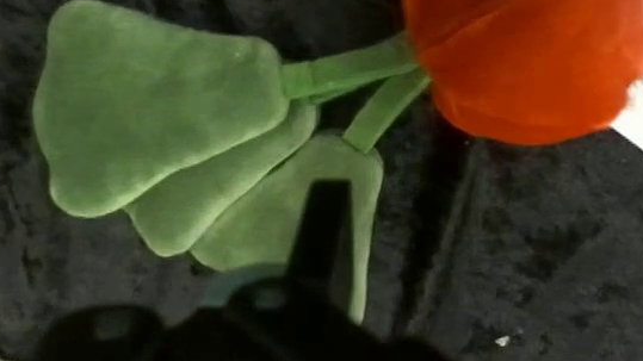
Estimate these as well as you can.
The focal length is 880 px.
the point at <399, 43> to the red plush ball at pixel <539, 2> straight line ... 8 centimetres
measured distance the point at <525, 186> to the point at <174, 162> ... 12 centimetres
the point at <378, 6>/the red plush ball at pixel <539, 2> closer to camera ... The red plush ball at pixel <539, 2>
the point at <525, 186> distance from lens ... 31 centimetres
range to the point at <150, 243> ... 33 centimetres
